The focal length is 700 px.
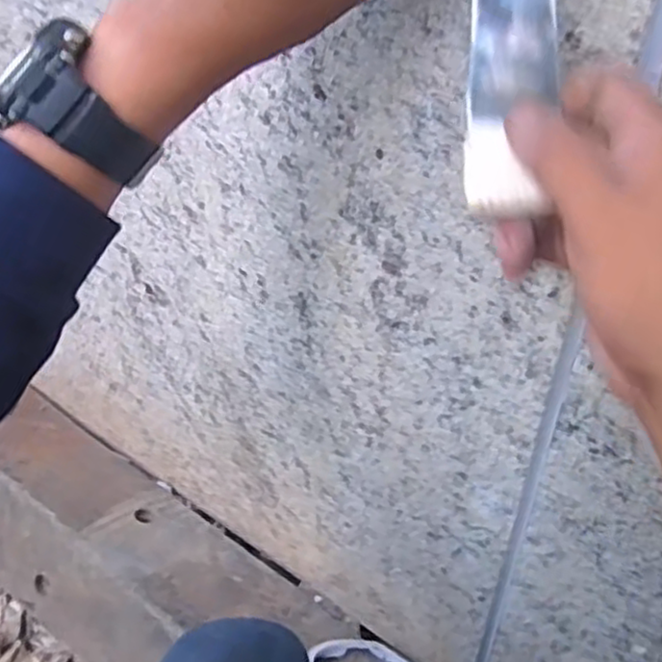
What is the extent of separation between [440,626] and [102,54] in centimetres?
65.3

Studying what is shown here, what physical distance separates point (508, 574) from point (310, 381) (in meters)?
0.239

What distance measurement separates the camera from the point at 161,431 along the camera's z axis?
91.4cm

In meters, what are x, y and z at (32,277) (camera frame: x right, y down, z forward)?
(-0.125, -0.023, 0.299)

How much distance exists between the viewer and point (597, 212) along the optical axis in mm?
236

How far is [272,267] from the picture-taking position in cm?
55.5

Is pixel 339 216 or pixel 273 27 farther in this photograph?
pixel 339 216

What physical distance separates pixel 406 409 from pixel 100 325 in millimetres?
438

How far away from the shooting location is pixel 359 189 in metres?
0.447

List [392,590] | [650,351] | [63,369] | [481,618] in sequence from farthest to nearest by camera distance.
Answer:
[63,369] → [392,590] → [481,618] → [650,351]

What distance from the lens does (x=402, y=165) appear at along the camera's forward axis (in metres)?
0.416

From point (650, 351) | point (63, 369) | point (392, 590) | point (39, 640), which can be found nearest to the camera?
point (650, 351)

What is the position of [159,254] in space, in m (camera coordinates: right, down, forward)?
(-0.159, -0.071, 0.655)

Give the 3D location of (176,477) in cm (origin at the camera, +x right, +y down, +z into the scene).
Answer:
(-21.0, 19.9, 97.4)

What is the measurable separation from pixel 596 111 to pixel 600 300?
0.264ft

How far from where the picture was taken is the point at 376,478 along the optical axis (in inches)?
25.49

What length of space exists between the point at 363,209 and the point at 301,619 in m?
0.568

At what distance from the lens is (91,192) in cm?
30.7

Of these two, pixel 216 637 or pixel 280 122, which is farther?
pixel 216 637

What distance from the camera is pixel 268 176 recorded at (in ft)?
1.627

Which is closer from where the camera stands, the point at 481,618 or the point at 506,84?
the point at 506,84

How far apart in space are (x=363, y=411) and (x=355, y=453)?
0.219 feet

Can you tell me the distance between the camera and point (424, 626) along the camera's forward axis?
76.0cm
